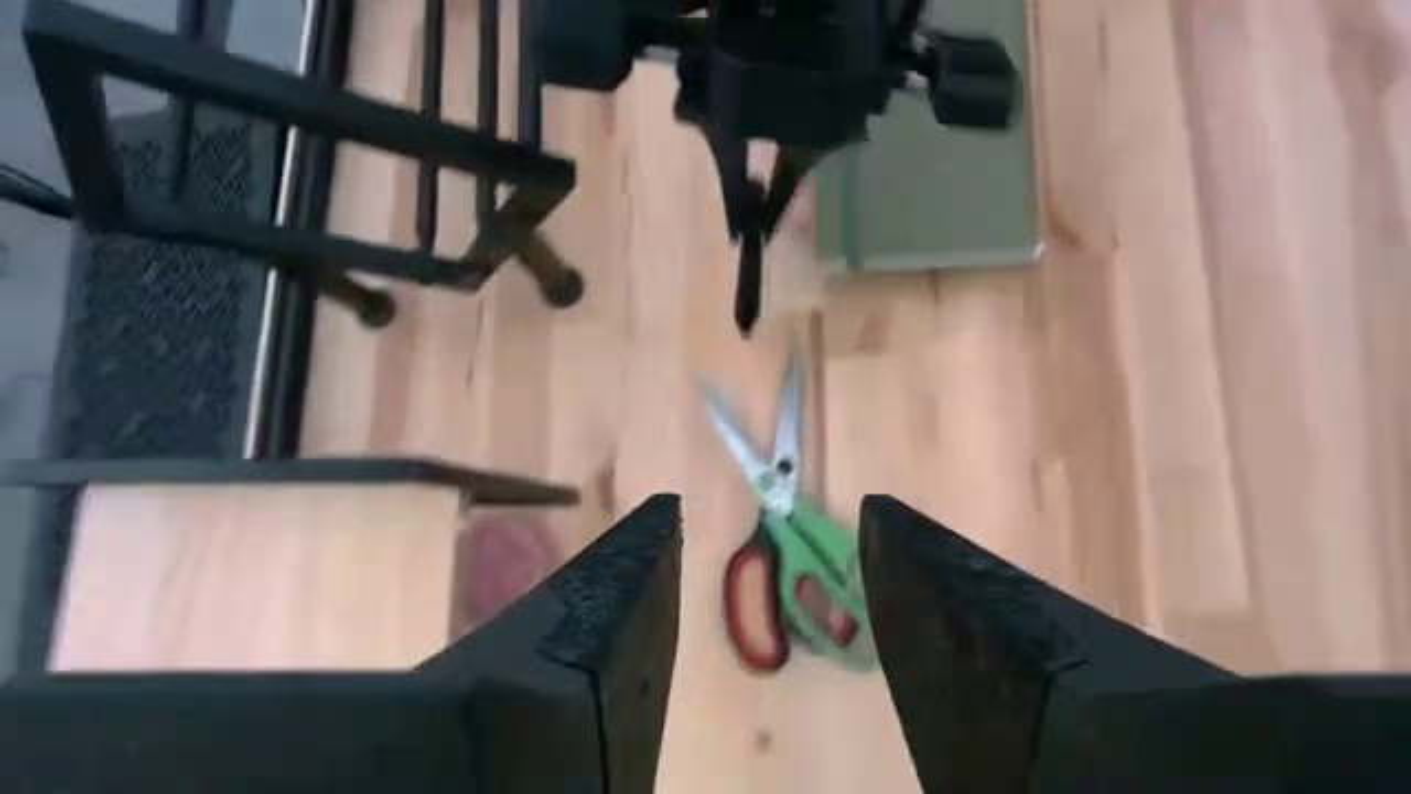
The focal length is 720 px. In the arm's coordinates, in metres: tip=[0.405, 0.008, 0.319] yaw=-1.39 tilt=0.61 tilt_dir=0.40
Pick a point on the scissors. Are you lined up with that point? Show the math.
Scissors: pixel (777, 550)
Where the gripper would land, going straight down: (813, 567)
Offset right in the image ~ -0.022 m
Offset up in the image ~ 0.010 m
Image right, in the arm's axes = (cos(yaw), sin(yaw)) = (cos(-1.39), sin(-1.39)) = (0.180, -0.984)
Image up, in the arm's axes = (-sin(yaw), cos(yaw)) = (0.984, 0.180)
Move = offset right * image right + offset up * image up = -0.022 * (0.180, -0.984) + 0.010 * (0.984, 0.180) = (0.006, 0.023) m
Target = tip + move = (0.405, 0.008) + (0.006, 0.023) = (0.411, 0.031) m
Distance to move = sqrt(0.006**2 + 0.023**2) = 0.024 m
Lined up (within 0.02 m)? 0.024 >= 0.02, so no
